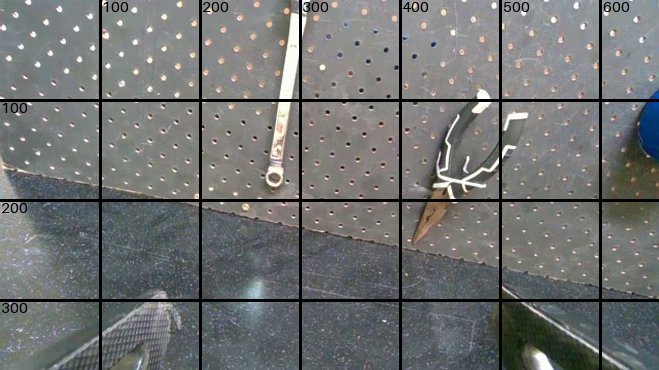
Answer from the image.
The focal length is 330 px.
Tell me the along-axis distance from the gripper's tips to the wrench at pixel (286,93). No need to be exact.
9in

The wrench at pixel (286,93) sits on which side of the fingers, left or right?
Left

